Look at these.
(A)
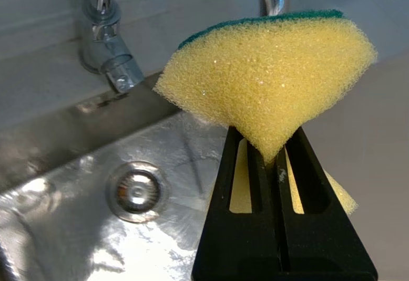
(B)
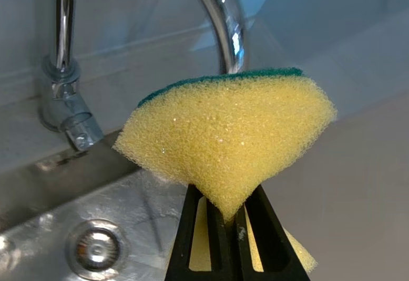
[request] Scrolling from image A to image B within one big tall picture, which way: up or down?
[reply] Up
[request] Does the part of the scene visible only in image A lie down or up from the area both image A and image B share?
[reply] Down
